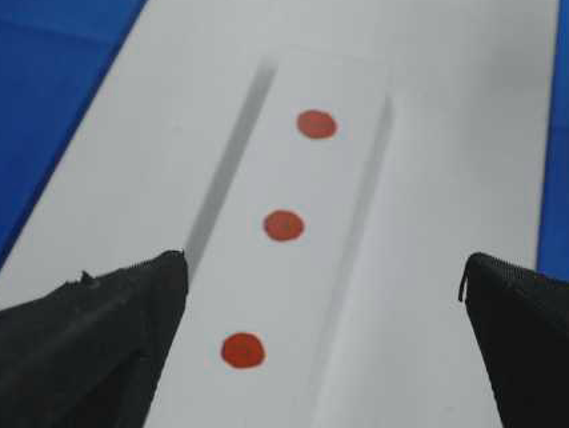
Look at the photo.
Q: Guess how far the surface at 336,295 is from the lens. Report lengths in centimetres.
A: I'd estimate 34.7 cm.
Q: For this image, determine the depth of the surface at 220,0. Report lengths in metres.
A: I'd say 0.471 m.
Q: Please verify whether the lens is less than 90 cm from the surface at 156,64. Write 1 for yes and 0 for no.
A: 1
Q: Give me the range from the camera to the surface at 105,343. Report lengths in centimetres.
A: Around 12.5 cm.
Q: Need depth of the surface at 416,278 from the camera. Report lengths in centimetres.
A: The surface at 416,278 sits about 36.4 cm away.
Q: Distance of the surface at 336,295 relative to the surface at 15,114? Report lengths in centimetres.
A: ~18.8 cm
